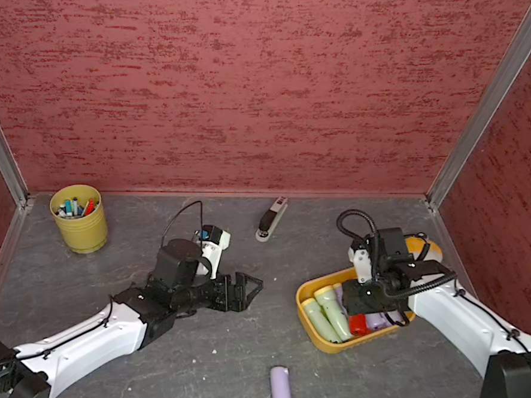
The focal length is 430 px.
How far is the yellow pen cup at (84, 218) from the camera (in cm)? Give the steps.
Actual size ≈ 17.5 cm
Opposite edges: (67, 185), (100, 251)
Size in the image = √((100 − 67)² + (251 − 185)²) = 74 px
Depth = focal length × actual size ÷ size in the image = 430 × 17.5 ÷ 74 = 101.7 cm
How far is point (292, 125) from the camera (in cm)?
107.5
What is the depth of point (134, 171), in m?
1.204
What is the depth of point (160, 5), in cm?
85.6
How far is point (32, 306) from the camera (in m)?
1.009
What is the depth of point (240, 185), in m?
1.241
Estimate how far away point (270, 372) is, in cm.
89.1
